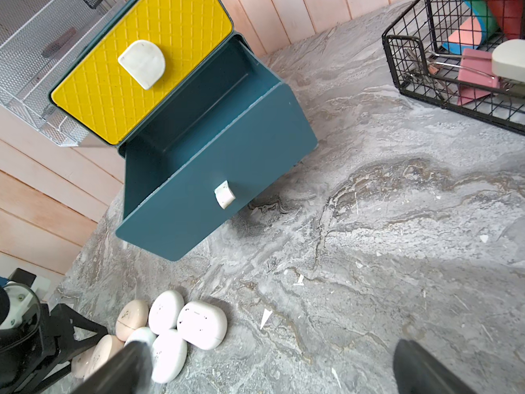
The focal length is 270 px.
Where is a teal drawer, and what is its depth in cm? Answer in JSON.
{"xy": [232, 132], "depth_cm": 20.8}
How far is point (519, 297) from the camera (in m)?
0.175
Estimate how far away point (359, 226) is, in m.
0.264
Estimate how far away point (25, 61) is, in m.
0.523
